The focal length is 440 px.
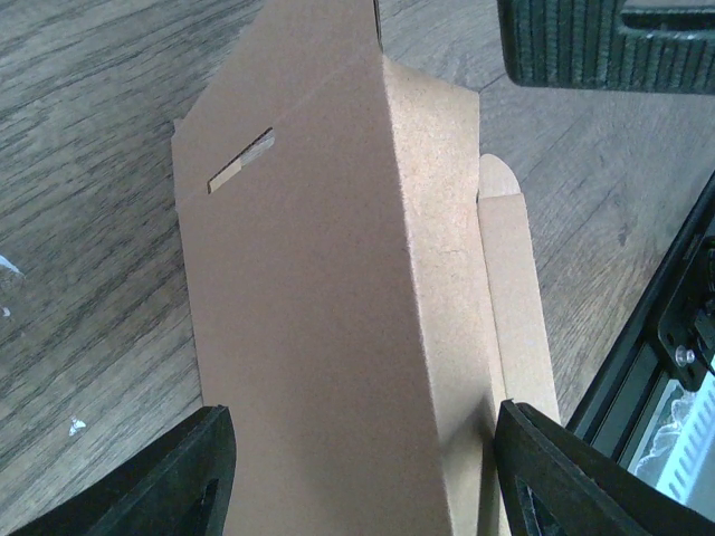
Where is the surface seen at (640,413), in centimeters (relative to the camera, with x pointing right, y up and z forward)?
(19.9, -10.2, 31.0)

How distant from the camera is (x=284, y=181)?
0.109 metres

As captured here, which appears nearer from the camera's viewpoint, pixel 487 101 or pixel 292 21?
pixel 292 21

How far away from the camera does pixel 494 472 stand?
0.090 metres

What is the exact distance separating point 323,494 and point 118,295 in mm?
114

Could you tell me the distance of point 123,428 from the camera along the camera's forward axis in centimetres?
16.4

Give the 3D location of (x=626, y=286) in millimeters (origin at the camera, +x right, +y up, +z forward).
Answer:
(195, -11, 320)

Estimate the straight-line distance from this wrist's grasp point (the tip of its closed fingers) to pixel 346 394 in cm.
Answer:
0.9

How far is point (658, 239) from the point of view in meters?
0.347

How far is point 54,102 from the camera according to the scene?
16.5 cm

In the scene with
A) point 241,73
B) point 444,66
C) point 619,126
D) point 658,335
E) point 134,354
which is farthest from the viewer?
point 619,126

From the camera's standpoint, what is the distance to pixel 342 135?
8.9 cm

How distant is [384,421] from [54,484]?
0.455ft

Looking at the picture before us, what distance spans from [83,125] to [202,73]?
0.054m

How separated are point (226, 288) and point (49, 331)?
2.80 inches

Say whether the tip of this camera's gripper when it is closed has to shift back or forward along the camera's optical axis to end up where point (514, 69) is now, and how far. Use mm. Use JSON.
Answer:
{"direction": "back", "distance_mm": 29}

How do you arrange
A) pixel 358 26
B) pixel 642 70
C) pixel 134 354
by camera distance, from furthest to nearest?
pixel 134 354 > pixel 358 26 > pixel 642 70

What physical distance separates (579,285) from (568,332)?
34 millimetres

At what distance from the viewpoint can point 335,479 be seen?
10.3 centimetres

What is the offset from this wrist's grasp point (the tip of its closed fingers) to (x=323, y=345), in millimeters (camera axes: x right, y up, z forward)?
(-9, 18, 6)

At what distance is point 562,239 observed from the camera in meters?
0.293

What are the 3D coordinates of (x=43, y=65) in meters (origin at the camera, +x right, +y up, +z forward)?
(-0.121, 0.079, 0.164)

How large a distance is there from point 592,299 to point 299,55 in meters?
0.274

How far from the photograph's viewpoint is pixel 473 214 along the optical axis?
93 millimetres

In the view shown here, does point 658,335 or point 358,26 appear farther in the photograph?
point 658,335

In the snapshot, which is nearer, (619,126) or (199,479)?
(199,479)

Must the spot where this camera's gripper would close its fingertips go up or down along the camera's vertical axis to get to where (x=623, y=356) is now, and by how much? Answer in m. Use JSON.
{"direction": "down", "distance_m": 0.026}
